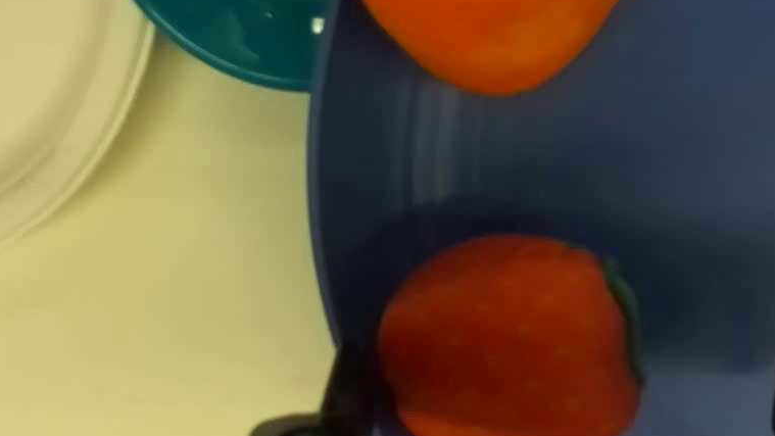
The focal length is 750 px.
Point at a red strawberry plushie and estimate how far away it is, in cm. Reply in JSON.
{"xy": [506, 339], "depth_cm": 14.4}
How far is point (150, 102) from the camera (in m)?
0.197
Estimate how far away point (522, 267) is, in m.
0.147
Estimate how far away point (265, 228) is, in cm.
20.0
